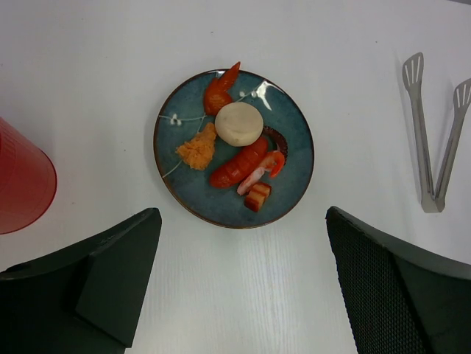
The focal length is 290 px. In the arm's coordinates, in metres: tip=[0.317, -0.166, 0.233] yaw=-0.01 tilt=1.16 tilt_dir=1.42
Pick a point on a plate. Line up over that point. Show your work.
Plate: at (213, 200)
Where the gripper would land: (190, 238)
Error right in the image ≈ 0.024 m
Error up in the image ≈ 0.046 m
Image right, in the arm's axes = (cos(yaw), sin(yaw)) = (cos(-0.01), sin(-0.01)) = (1.000, -0.010)
Image up, in the arm's axes = (-sin(yaw), cos(yaw)) = (0.010, 1.000)
Move = error right × image right + error up × image up = 0.024 × (1.000, -0.010) + 0.046 × (0.010, 1.000) = (0.024, 0.046) m
Target = tip + move = (0.317, -0.166) + (0.024, 0.046) = (0.341, -0.120) m
Length of the move = √(0.024² + 0.046²) = 0.052 m
Lined up to begin with (within 0.02 m)? 0.052 ≥ 0.02, so no
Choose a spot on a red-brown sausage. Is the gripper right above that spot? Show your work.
Red-brown sausage: at (239, 167)
Where the gripper would land: (190, 238)
Error right in the image ≈ 0.050 m
Error up in the image ≈ 0.085 m
Image right, in the arm's axes = (cos(yaw), sin(yaw)) = (cos(-0.01), sin(-0.01)) = (1.000, -0.010)
Image up, in the arm's axes = (-sin(yaw), cos(yaw)) = (0.010, 1.000)
Move = error right × image right + error up × image up = 0.050 × (1.000, -0.010) + 0.085 × (0.010, 1.000) = (0.051, 0.085) m
Target = tip + move = (0.317, -0.166) + (0.051, 0.085) = (0.368, -0.081) m
Length of the move = √(0.051² + 0.085²) = 0.099 m
Lined up (within 0.02 m)? 0.099 ≥ 0.02, so no
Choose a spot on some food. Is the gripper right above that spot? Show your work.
Food: at (238, 140)
Where the gripper would land: (190, 238)
Error right in the image ≈ 0.044 m
Error up in the image ≈ 0.111 m
Image right, in the arm's axes = (cos(yaw), sin(yaw)) = (cos(-0.01), sin(-0.01)) = (1.000, -0.010)
Image up, in the arm's axes = (-sin(yaw), cos(yaw)) = (0.010, 1.000)
Move = error right × image right + error up × image up = 0.044 × (1.000, -0.010) + 0.111 × (0.010, 1.000) = (0.045, 0.111) m
Target = tip + move = (0.317, -0.166) + (0.045, 0.111) = (0.362, -0.055) m
Length of the move = √(0.045² + 0.111²) = 0.120 m
Lined up (within 0.02 m)? 0.120 ≥ 0.02, so no
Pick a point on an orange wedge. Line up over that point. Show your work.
Orange wedge: at (221, 88)
Where the gripper would land: (190, 238)
Error right in the image ≈ 0.026 m
Error up in the image ≈ 0.188 m
Image right, in the arm's axes = (cos(yaw), sin(yaw)) = (cos(-0.01), sin(-0.01)) = (1.000, -0.010)
Image up, in the arm's axes = (-sin(yaw), cos(yaw)) = (0.010, 1.000)
Move = error right × image right + error up × image up = 0.026 × (1.000, -0.010) + 0.188 × (0.010, 1.000) = (0.028, 0.188) m
Target = tip + move = (0.317, -0.166) + (0.028, 0.188) = (0.345, 0.022) m
Length of the move = √(0.028² + 0.188²) = 0.190 m
Lined up to begin with (within 0.02 m)? 0.190 ≥ 0.02, so no
